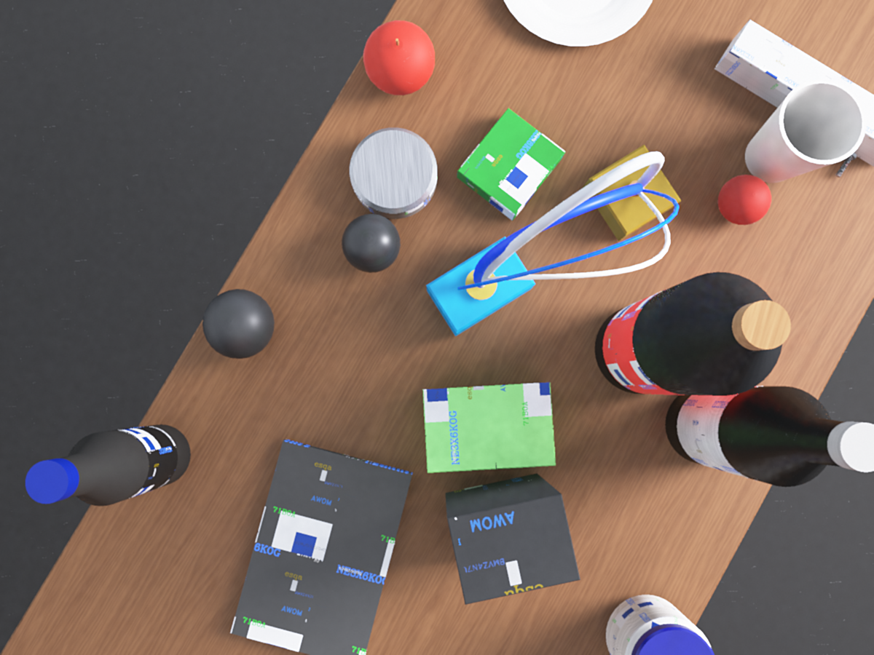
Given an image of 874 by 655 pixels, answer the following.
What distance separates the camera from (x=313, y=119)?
1.575 metres

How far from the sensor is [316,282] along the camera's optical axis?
80.6 centimetres

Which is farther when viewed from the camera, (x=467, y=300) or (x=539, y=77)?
(x=539, y=77)

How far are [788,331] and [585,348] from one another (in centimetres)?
31.8

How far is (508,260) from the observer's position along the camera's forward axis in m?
0.762

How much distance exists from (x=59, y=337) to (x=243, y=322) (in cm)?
97.3

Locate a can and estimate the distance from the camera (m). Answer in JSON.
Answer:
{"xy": [393, 172], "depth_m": 0.779}

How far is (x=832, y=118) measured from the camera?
74.3cm

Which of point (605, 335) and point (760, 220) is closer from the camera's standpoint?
point (605, 335)

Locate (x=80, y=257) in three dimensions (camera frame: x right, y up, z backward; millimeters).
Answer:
(-688, 136, -1555)

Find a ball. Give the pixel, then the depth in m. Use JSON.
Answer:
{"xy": [744, 199], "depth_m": 0.765}

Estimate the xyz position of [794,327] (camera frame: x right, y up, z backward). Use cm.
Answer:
(35.7, 0.0, -80.2)

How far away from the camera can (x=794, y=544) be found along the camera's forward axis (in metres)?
1.513

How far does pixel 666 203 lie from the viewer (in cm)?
77.6

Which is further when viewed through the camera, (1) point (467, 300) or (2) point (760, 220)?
(2) point (760, 220)

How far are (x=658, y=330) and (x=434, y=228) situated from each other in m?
0.306

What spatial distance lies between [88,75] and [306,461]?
3.804 feet

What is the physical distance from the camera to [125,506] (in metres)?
0.789

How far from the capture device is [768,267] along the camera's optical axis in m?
0.807
